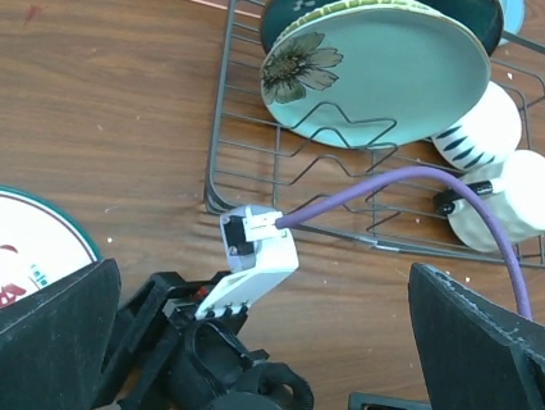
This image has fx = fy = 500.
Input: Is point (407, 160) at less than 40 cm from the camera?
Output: Nope
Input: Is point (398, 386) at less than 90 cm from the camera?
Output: Yep
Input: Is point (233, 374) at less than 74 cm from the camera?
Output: Yep
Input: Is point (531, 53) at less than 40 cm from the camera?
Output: Nope
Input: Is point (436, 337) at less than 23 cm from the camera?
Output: Yep
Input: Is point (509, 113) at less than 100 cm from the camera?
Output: Yep
